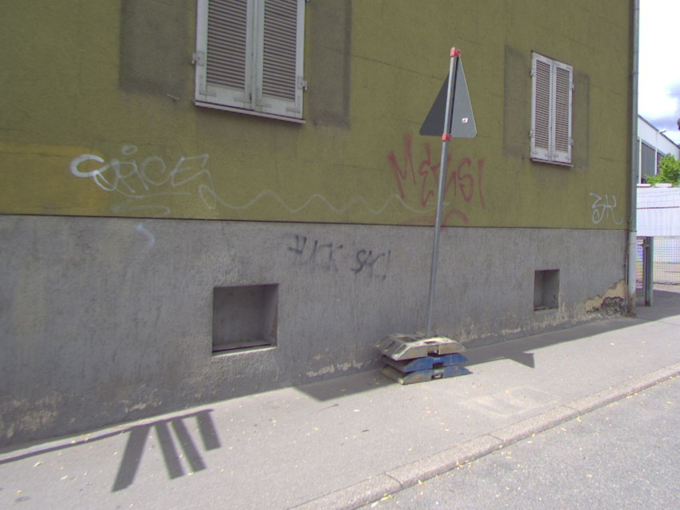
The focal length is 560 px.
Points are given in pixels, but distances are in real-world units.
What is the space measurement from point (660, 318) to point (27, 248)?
837 centimetres

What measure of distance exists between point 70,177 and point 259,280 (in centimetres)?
159

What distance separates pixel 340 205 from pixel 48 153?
2.38 meters

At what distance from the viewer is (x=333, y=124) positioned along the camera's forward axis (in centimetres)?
503

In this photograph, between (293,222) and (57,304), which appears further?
(293,222)

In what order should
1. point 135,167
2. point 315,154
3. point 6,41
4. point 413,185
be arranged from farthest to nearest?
point 413,185
point 315,154
point 135,167
point 6,41

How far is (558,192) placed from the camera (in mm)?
7342

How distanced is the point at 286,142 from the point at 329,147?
0.46m

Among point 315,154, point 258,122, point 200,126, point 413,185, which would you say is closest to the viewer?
point 200,126

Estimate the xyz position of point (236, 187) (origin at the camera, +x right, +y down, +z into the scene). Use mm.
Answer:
(-818, -516, 4498)

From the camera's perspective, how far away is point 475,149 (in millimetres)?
6267

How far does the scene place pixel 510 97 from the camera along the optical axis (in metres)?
6.65

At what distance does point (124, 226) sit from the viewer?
400 cm

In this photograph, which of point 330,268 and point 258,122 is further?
point 330,268

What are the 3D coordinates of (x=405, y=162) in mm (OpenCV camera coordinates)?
(666, -901, 5621)

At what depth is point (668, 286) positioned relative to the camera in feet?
40.4

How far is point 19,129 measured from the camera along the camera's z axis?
3.61 m

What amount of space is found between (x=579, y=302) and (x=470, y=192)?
2.75m

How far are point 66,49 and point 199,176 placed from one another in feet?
3.92

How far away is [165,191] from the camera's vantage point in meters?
4.17

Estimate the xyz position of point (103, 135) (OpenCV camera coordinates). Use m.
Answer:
(-1.61, -0.79, 3.90)

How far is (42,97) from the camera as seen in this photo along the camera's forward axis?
12.1ft

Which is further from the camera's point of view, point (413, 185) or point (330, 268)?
point (413, 185)
